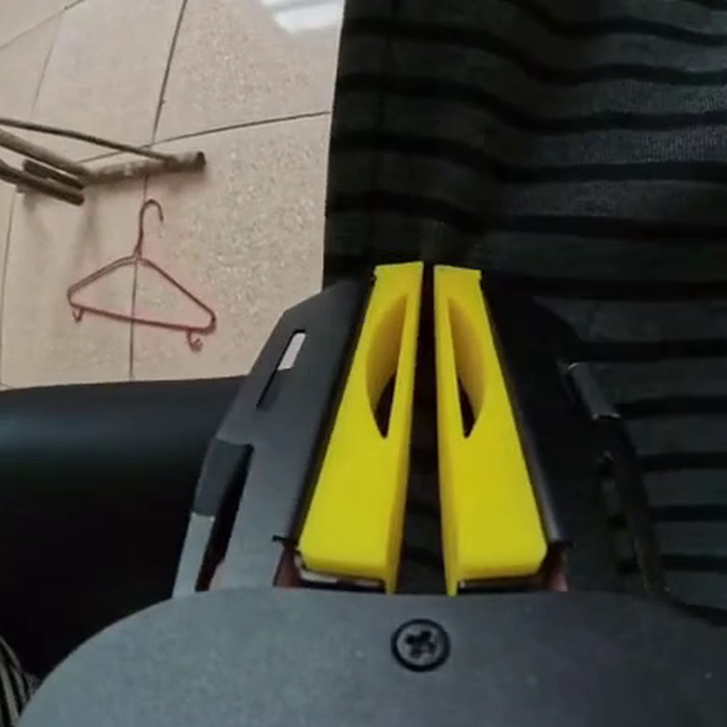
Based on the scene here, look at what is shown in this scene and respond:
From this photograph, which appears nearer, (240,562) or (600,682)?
(600,682)

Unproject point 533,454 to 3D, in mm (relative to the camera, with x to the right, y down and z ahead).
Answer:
(27, 15, 73)

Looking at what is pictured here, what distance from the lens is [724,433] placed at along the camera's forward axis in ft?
0.472

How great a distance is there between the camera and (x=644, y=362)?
0.153 metres

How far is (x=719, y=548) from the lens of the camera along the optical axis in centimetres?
14.7

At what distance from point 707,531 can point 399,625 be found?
16.5 cm

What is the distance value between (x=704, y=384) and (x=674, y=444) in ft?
0.083

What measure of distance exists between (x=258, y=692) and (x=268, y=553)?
2.1 centimetres

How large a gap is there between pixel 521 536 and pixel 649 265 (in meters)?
0.129

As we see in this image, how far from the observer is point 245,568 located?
0.209 feet

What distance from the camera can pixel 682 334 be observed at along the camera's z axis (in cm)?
14.7

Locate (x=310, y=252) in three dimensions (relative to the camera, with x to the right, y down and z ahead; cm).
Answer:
(-8.9, -18.0, 75.8)

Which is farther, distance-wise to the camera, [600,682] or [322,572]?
[322,572]

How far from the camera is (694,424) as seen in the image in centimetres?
14.8

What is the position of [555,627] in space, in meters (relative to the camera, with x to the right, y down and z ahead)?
(0.021, 0.032, 0.048)

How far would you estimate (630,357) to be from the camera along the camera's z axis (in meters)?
0.154

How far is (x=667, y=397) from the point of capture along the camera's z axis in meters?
0.151

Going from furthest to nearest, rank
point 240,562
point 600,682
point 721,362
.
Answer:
point 721,362, point 240,562, point 600,682

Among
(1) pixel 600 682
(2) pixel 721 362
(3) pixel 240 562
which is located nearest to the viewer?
(1) pixel 600 682

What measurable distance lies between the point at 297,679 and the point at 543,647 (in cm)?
2.8

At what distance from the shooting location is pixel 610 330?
0.155 m
